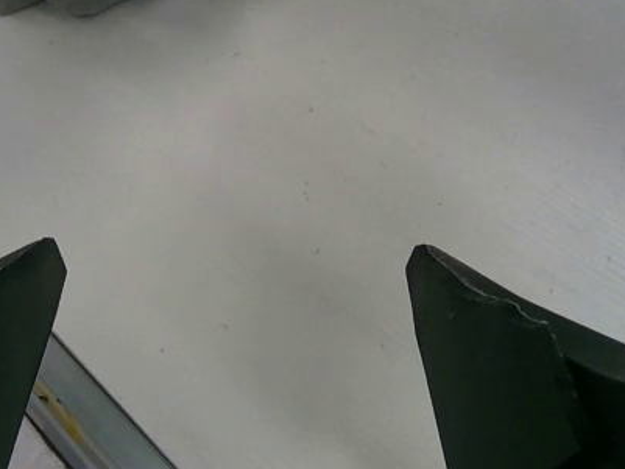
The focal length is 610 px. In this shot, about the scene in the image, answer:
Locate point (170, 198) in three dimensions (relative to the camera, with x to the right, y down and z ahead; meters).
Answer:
(-0.087, -0.022, 0.368)

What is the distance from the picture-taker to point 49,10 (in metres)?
0.430

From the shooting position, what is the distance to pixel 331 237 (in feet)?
1.133

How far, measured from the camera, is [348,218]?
0.347 meters

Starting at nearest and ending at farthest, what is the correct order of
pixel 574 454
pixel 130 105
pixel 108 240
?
1. pixel 574 454
2. pixel 108 240
3. pixel 130 105

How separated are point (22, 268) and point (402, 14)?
1.056 feet

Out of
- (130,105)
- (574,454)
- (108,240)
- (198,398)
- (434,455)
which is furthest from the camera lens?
(130,105)

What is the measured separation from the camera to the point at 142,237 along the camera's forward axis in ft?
1.187

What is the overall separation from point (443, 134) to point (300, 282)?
11.8 cm

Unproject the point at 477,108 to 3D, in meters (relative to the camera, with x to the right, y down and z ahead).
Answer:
(0.095, -0.073, 0.357)

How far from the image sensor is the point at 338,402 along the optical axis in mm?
318

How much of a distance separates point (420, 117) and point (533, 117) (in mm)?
62

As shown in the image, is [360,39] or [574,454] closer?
[574,454]

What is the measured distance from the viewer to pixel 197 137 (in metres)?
0.377

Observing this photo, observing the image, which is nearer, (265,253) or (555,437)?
(555,437)

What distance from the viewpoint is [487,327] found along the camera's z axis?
107 mm

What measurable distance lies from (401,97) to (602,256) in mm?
139

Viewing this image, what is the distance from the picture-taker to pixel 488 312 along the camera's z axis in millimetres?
106

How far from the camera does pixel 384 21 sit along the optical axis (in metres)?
0.384

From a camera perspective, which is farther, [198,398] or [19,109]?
[19,109]

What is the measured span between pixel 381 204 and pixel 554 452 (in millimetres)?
267

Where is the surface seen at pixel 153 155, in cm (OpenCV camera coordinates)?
(-10.1, -5.0, 37.9)

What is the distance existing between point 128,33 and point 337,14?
5.78 inches
